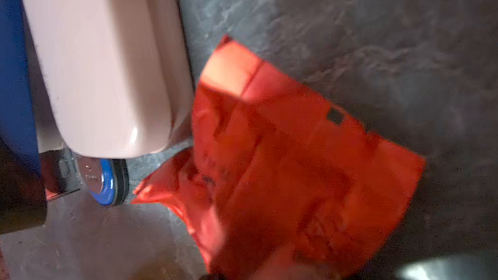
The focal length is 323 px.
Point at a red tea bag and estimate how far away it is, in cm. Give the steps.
Location: (282, 176)
Edge pixels: (191, 147), (369, 259)
Size in pixels = sqrt((369 - 191)^2 + (259 - 147)^2) = 210 px
Actual size ≈ 5.4 cm
Distance from the camera = focal length * actual size / size in pixels = 323 * 5.4 / 210 = 8.3 cm
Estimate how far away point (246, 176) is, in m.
0.080
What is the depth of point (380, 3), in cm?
7.8
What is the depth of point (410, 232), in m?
0.085
